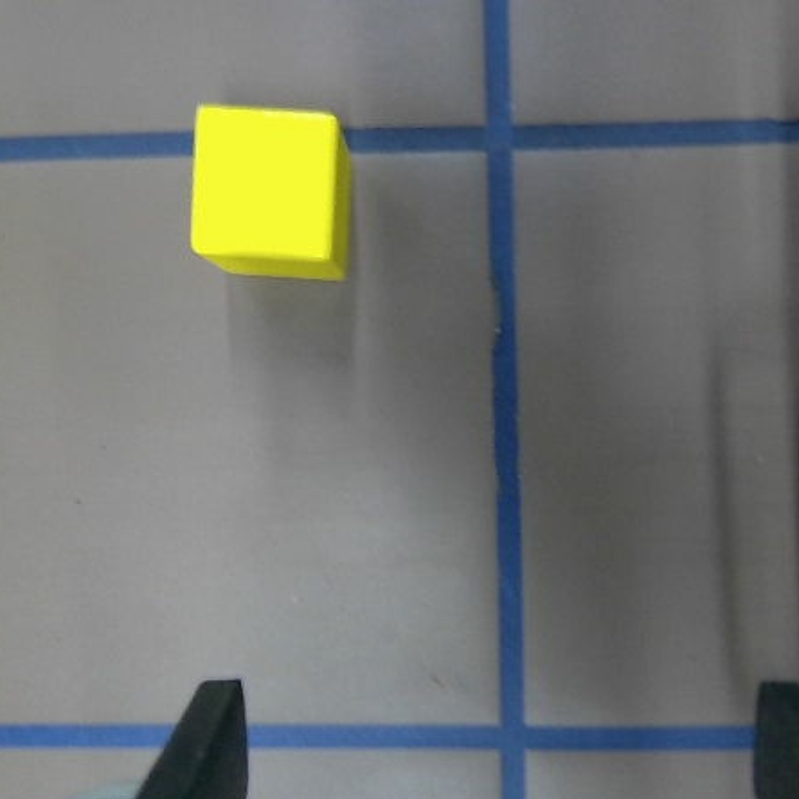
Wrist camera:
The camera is 34 centimeters above the table.
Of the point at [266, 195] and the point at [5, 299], the point at [266, 195] is higher.
